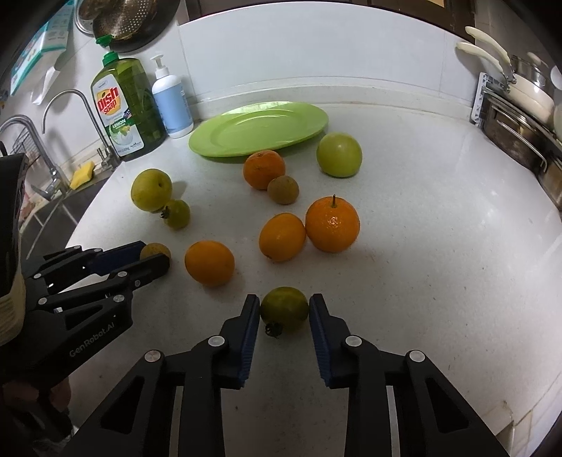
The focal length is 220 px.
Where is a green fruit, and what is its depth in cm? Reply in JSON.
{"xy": [284, 312], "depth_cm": 11.5}
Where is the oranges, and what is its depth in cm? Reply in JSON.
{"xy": [209, 263], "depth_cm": 13.7}
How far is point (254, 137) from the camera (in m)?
0.295
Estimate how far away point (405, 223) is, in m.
0.174
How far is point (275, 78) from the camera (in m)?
0.360
